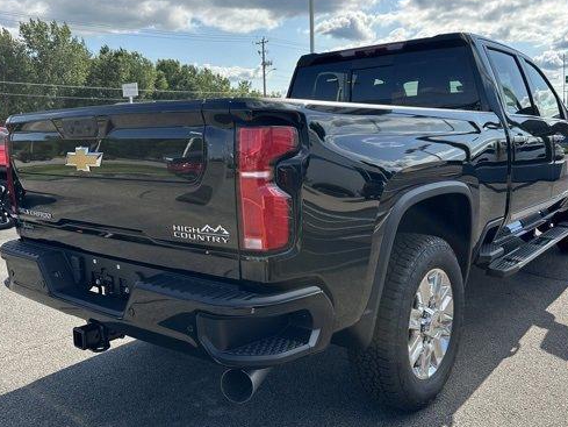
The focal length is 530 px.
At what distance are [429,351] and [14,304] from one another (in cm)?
348

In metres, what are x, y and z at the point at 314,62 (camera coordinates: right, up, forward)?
(0.26, 1.27, 4.45)

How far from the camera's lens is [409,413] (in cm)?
263

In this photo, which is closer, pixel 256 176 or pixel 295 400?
pixel 256 176

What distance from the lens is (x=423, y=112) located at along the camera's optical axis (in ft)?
8.85

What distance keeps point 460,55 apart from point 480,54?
0.13 metres

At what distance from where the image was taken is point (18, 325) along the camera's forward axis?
13.3 ft

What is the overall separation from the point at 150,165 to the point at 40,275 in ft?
3.09

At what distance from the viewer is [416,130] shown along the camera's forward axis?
2587mm

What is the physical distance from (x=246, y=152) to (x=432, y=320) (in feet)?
4.63

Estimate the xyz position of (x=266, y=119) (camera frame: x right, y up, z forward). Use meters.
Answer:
(-0.06, 0.35, 1.97)

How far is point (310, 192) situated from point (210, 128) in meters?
0.44

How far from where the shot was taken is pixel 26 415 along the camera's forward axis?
281cm

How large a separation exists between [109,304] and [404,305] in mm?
1334

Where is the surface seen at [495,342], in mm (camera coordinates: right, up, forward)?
(1390, -847, 3463)

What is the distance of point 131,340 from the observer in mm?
3742

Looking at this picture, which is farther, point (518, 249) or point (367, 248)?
point (518, 249)

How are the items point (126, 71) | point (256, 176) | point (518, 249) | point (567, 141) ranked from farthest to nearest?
point (126, 71)
point (567, 141)
point (518, 249)
point (256, 176)

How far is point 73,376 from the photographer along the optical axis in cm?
324

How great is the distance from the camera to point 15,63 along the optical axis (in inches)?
2664

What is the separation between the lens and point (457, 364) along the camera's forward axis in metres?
3.17

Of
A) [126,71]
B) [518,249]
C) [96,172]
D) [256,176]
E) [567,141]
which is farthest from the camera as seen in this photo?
[126,71]

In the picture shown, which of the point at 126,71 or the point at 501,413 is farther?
the point at 126,71
